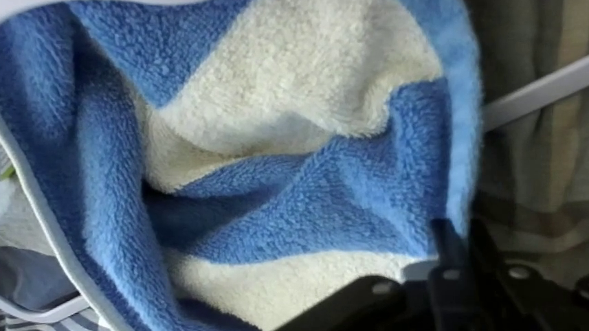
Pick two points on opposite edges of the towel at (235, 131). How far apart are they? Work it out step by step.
Real size ≈ 16.9 cm
Edge pixels: (42, 226), (467, 18)
Apparent size = √((467 − 42)² + (226 − 18)²) = 473 px
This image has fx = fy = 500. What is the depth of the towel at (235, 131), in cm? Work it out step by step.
Depth = focal length × real size / apparent size = 500 × 16.9 / 473 = 17.9 cm
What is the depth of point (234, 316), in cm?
20.7
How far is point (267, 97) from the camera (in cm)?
16.8
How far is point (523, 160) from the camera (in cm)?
16.5
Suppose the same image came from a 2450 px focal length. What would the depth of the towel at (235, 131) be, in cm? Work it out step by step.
Depth = focal length × real size / apparent size = 2450 × 16.9 / 473 = 87.5 cm
